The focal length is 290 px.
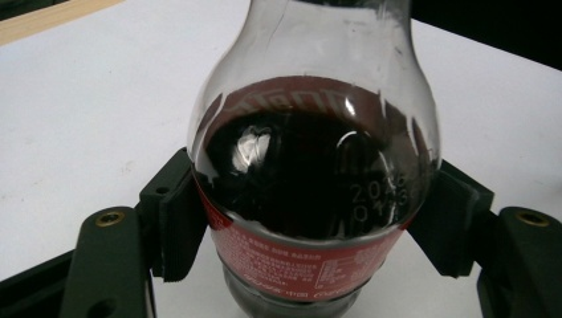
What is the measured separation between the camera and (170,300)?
0.502ft

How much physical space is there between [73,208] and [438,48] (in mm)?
389

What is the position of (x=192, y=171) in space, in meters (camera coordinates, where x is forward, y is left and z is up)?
(0.081, 0.024, -0.004)

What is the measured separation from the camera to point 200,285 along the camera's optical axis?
6.25 inches

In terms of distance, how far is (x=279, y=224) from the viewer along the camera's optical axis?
0.215 feet

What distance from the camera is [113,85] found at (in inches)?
9.94

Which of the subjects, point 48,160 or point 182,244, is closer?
point 182,244

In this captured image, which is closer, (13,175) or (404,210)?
(404,210)

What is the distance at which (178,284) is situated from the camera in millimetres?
158

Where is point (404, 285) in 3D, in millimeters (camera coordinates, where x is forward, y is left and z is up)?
(167, -73, -74)

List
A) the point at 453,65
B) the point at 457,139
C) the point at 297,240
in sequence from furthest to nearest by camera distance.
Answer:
the point at 453,65
the point at 457,139
the point at 297,240

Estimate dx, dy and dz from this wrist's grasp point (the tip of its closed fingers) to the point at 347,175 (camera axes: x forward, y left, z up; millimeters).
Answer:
(-46, -5, 3)

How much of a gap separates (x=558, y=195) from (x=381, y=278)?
0.163 m

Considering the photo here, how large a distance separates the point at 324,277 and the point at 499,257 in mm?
42

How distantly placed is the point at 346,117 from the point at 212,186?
37mm

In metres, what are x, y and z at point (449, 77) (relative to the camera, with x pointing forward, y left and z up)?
(0.301, -0.180, 0.086)

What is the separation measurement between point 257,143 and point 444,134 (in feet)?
0.761

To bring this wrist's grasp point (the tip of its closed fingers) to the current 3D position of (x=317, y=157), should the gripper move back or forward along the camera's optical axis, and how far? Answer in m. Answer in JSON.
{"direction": "back", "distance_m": 0.046}

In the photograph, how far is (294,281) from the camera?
74 millimetres

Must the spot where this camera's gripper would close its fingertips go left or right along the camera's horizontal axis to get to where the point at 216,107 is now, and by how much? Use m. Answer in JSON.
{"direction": "left", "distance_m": 0.027}

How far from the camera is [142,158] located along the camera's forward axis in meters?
0.208

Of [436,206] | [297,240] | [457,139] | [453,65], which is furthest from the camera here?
[453,65]

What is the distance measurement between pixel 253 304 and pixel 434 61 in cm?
32.8

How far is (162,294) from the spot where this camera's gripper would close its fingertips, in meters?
0.108

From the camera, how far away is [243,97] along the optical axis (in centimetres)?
7.1

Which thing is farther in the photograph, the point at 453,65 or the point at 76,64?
the point at 453,65

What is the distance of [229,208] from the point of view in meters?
0.069
